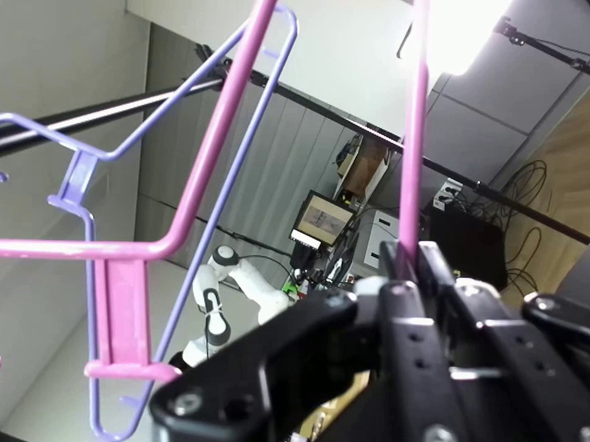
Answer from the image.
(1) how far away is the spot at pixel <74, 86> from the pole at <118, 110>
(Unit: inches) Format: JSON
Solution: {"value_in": 110.3}
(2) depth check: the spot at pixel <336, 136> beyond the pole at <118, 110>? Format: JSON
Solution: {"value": true}
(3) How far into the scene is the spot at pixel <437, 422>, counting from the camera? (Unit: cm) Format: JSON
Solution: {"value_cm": 7.0}
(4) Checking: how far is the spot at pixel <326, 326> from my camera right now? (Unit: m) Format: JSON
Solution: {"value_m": 0.111}
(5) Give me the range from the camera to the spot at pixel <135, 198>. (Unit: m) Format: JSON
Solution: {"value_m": 5.071}
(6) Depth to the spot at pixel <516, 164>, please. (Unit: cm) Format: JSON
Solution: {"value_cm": 303.4}
